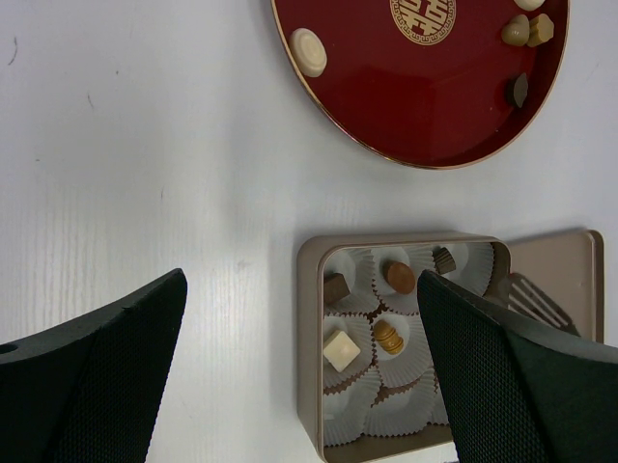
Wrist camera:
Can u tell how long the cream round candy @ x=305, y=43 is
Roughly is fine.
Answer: 4 cm
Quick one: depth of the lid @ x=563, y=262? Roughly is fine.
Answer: 43 cm
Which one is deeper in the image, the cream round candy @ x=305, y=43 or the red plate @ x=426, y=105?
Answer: the red plate
